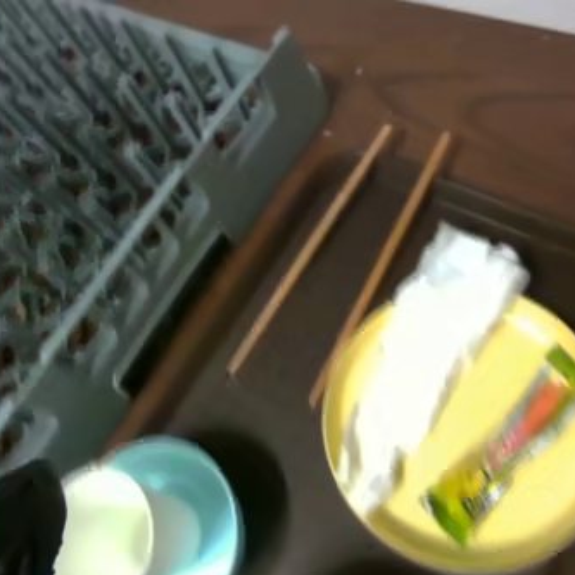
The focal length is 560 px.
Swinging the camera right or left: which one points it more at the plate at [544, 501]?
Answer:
right
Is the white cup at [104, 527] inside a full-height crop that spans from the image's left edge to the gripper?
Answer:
yes
